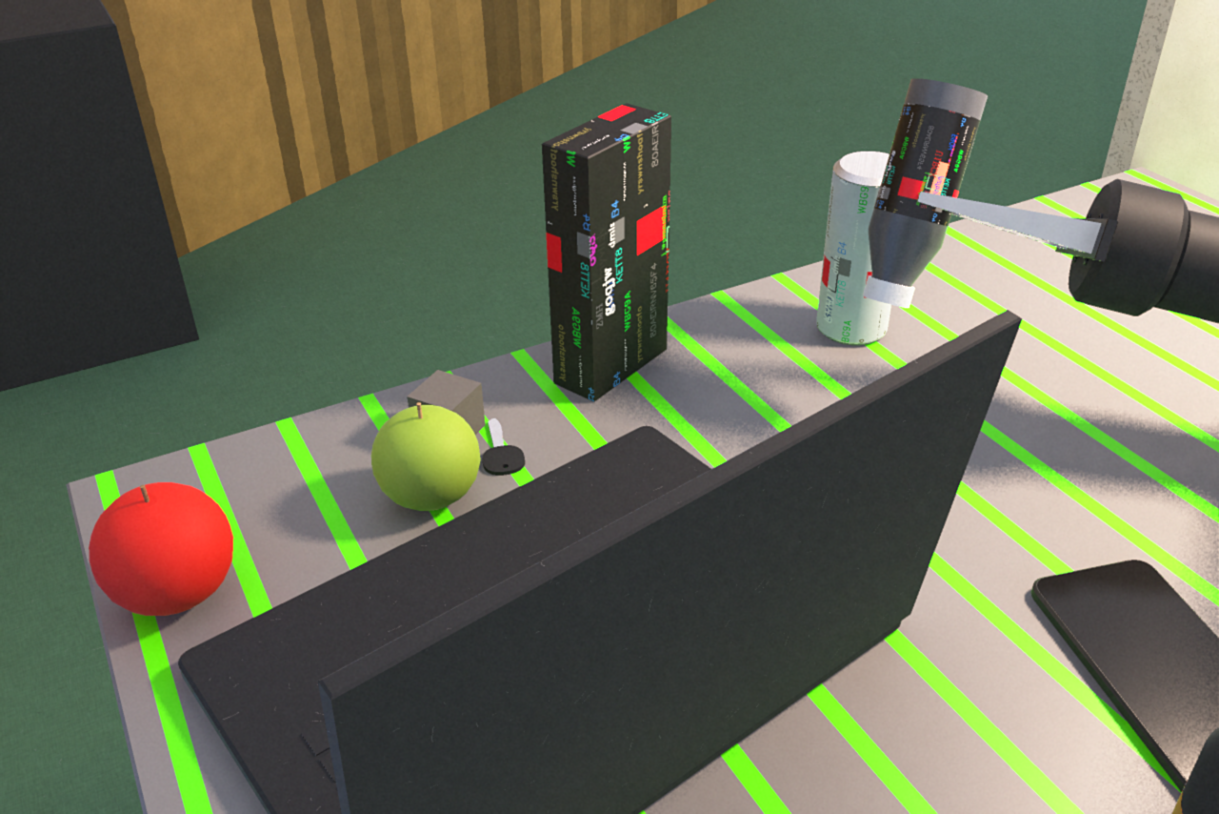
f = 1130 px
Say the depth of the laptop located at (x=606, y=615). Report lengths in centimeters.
about 39.3 centimeters
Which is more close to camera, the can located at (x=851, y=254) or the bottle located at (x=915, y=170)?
the bottle
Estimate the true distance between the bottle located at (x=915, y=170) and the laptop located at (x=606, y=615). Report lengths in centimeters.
about 40.9 centimeters
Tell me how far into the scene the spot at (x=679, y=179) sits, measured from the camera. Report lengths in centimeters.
about 333.2 centimeters
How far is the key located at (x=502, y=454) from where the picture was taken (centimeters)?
about 73.6 centimeters
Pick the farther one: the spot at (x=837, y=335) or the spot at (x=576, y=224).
the spot at (x=837, y=335)
